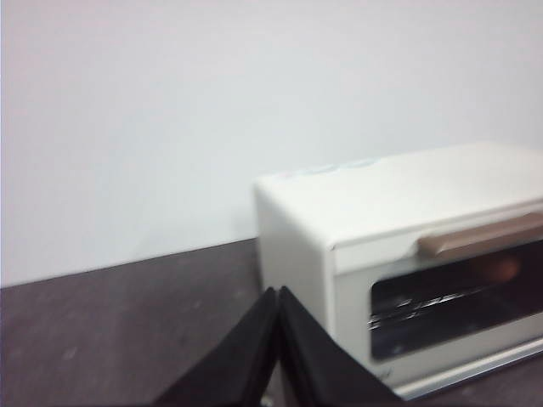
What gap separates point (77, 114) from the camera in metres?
0.63

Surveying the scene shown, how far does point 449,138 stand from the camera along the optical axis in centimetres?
80.9

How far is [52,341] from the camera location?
53.0cm

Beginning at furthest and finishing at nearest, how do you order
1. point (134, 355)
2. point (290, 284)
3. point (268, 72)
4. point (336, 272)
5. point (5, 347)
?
point (268, 72) → point (5, 347) → point (134, 355) → point (290, 284) → point (336, 272)

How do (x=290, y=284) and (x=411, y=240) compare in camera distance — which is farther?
(x=290, y=284)

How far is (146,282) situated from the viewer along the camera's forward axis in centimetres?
66.0

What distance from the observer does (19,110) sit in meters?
0.61

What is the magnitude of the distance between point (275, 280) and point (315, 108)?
0.39 meters

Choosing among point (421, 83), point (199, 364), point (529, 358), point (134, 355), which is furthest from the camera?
point (421, 83)

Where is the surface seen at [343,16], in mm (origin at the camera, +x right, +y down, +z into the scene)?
(126, -325, 673)

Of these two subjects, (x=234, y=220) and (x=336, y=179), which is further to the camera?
(x=234, y=220)

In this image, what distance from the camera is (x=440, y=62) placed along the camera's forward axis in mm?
744

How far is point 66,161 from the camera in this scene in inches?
25.38

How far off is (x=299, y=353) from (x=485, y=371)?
1.325 feet

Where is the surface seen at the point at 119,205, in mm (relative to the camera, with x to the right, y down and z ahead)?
(-269, 3, 689)

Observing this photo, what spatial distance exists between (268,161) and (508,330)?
0.47 m

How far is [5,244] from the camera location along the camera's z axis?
0.66m

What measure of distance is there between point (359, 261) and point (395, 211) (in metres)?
0.06

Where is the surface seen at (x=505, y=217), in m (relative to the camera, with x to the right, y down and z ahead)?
(0.201, 0.012, 0.330)

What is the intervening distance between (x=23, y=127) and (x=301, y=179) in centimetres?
46.3

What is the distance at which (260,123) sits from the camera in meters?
0.70

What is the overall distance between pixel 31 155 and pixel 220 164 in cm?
30.3

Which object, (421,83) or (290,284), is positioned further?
(421,83)
